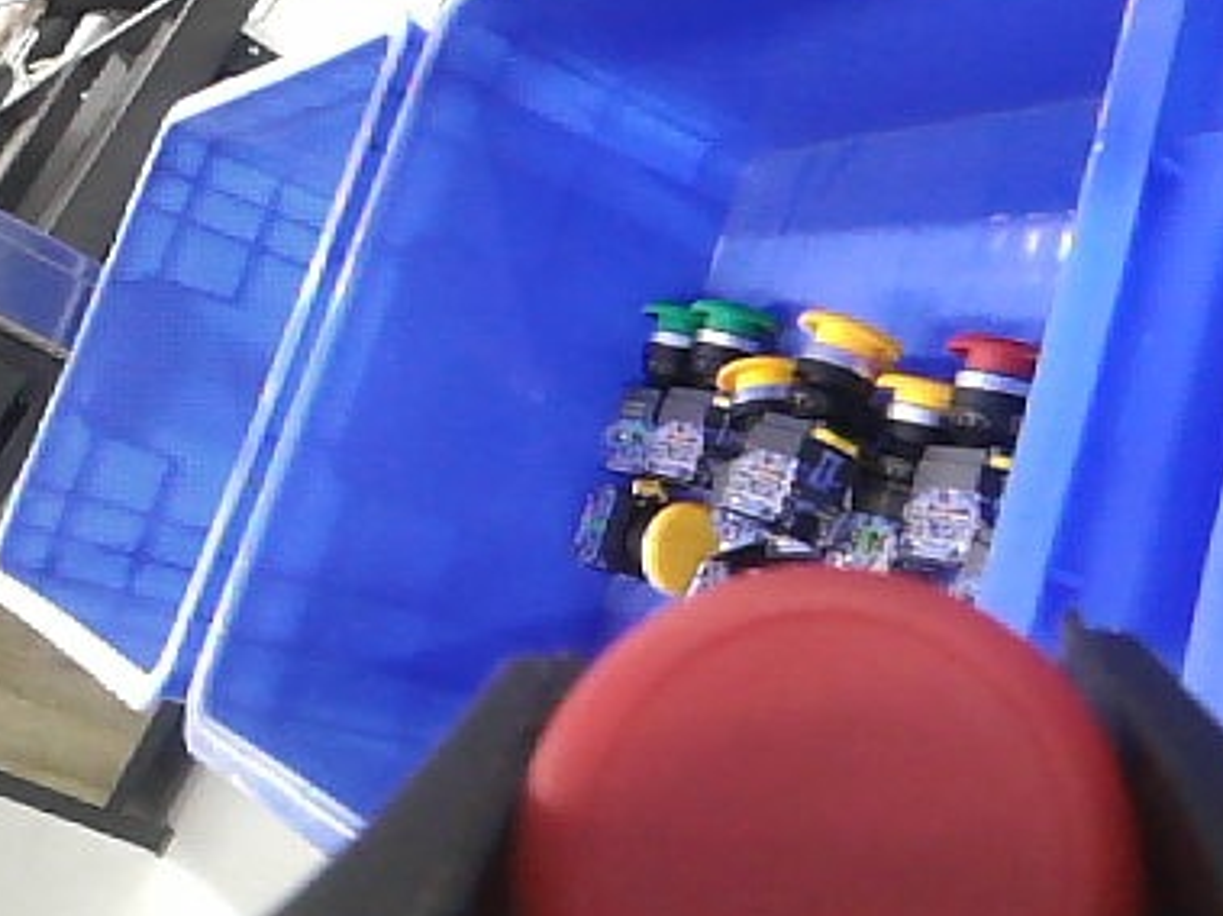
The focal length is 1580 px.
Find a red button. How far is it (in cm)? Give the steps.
Position in the image: (834, 878)
Edges: (517, 853), (1137, 853)
Apparent span = 1137 − 517 = 620 px
Physical span ≈ 3.6 cm
Depth = focal length × physical span / apparent span = 1580 × 3.6 / 620 = 9.2 cm
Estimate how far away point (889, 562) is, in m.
0.513
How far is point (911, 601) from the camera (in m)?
0.106
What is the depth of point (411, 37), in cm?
66.8
